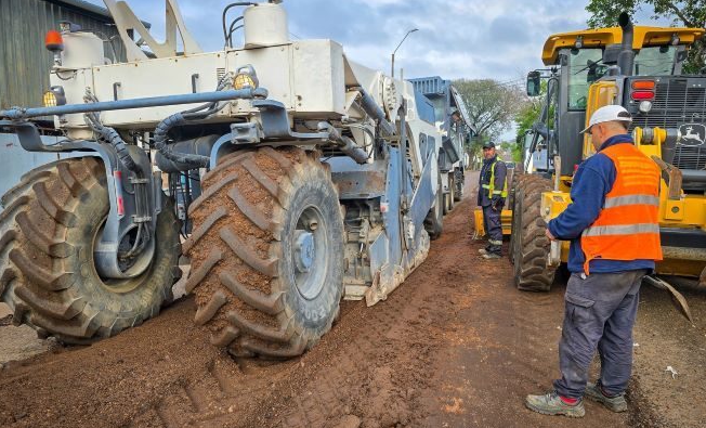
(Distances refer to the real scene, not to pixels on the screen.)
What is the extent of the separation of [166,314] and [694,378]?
4203 millimetres

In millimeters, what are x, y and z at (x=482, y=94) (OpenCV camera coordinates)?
(11729, -10796, 46730)

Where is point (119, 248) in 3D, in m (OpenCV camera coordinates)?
(-1.87, 0.28, 4.12)

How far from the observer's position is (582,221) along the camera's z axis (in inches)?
117

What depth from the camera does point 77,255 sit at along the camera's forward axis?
3.69 meters

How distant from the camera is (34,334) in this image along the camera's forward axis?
15.2 ft

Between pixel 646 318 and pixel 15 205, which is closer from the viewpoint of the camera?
pixel 15 205

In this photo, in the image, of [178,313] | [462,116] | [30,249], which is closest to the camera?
[30,249]

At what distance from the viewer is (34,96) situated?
36.5 ft

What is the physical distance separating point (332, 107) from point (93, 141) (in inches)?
76.7

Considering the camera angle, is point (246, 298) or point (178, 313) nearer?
point (246, 298)

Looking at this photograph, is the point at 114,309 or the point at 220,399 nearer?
the point at 220,399

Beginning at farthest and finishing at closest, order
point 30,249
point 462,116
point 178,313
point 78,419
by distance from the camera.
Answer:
1. point 462,116
2. point 178,313
3. point 30,249
4. point 78,419

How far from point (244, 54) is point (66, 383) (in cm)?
247

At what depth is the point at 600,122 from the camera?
3.15m

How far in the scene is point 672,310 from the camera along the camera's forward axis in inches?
198

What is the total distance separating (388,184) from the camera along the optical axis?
5274 millimetres

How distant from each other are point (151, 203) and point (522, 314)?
3.54m

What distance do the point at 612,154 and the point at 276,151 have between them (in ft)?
6.73

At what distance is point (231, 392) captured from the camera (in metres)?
3.24

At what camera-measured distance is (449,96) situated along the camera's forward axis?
13573 millimetres

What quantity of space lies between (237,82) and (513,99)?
48.1m

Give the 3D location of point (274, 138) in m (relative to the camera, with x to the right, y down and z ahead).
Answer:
(-0.52, -0.51, 3.45)
